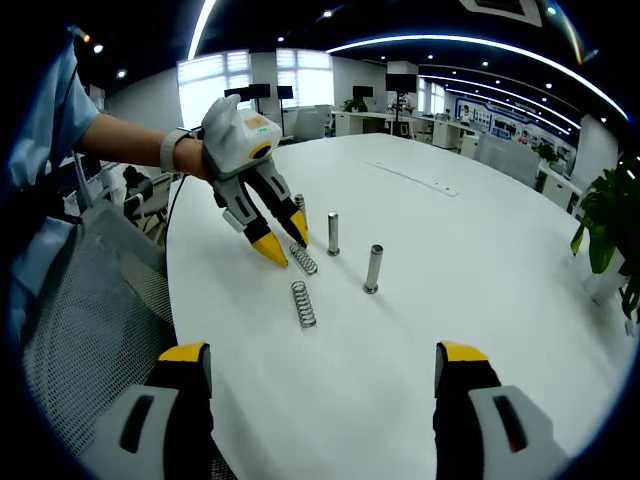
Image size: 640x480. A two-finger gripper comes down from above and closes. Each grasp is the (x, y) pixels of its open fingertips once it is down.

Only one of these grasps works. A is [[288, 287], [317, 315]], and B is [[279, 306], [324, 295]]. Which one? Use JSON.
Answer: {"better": "B", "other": "finger_hits_object"}

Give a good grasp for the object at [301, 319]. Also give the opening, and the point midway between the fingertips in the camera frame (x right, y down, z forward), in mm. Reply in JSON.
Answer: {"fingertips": [[281, 308], [323, 297]], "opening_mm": 47, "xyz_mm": [-24, 60, 221]}

